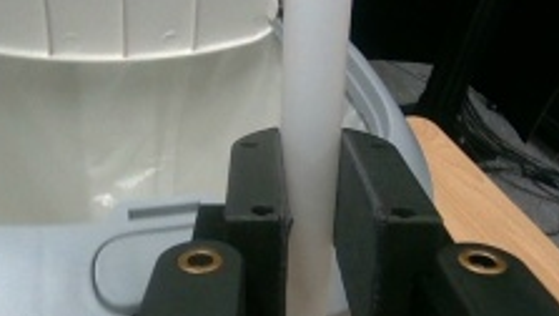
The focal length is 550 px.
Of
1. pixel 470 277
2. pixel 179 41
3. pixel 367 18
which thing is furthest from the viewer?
pixel 367 18

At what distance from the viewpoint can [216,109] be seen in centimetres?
31.0

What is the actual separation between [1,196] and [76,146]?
0.161 ft

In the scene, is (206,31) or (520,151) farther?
(520,151)

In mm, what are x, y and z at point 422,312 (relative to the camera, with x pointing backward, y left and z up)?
(-78, -20, -22)

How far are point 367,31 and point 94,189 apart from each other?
4.456 ft

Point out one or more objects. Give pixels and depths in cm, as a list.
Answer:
- tube [317, 41]: 9.3 cm

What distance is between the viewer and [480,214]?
54.8cm

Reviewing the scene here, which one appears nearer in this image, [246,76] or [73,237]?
[73,237]

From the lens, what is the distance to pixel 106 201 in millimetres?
330

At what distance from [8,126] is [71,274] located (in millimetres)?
171

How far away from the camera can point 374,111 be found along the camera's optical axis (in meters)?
0.20

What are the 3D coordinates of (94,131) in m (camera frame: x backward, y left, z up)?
(-0.302, 0.104, 0.015)

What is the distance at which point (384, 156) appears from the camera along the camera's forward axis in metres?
0.10

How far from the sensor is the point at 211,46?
0.859ft

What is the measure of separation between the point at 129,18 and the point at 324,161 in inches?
6.73

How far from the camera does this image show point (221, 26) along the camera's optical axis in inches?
10.11

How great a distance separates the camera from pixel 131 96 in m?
0.29
